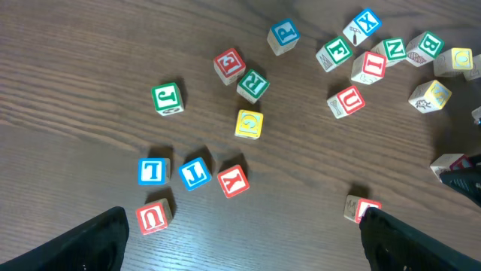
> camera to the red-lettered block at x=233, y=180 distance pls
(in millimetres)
286
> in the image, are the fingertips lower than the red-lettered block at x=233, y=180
yes
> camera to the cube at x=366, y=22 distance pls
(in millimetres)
319
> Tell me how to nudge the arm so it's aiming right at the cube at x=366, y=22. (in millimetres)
right by 164, then up by 65
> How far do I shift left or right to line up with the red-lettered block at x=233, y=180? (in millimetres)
left by 10
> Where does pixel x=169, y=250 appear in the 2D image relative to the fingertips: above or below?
below
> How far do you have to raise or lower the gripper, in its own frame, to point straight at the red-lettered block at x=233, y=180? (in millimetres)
down by 101
